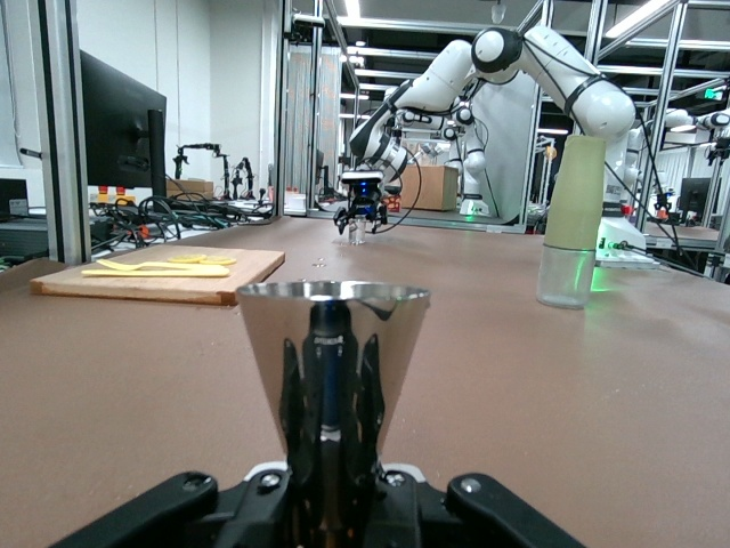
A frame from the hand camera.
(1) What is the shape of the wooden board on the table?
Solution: Flat and rectangular.
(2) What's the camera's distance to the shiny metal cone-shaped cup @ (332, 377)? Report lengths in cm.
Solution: That's 9.7 cm.
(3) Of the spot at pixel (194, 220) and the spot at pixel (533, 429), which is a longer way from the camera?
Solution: The spot at pixel (194, 220), it's more distant.
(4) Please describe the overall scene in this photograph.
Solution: The photograph shows a robotics workspace with a wide brown tabletop, where a black gripper in the foreground is positioned at a shiny metal cup. A wooden board with yellow utensils lies on the left, and a bottle with a pale green upper part and a clear lower part stands on the right. White robot arms, metal framing, a monitor and tangled cables are visible in the background.
